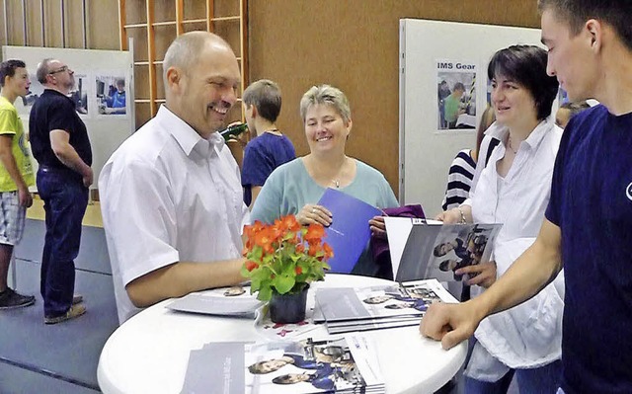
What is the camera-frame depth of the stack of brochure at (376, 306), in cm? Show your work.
Edges: (312, 311), (457, 301)
True span across the view: about 33.4 cm
Apparent span = sqrt((457 - 312)^2 + (311 - 301)^2) = 145 px
Focal length: about 650 px
Distance from the camera = focal length * true span / apparent span = 650 * 33.4 / 145 = 149.7 cm
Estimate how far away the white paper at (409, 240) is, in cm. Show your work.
Edges: (410, 218), (410, 281)
True span across the view: about 18.7 cm
Apparent span = 281 - 218 = 63 px
Distance from the camera = focal length * true span / apparent span = 650 * 18.7 / 63 = 192.9 cm
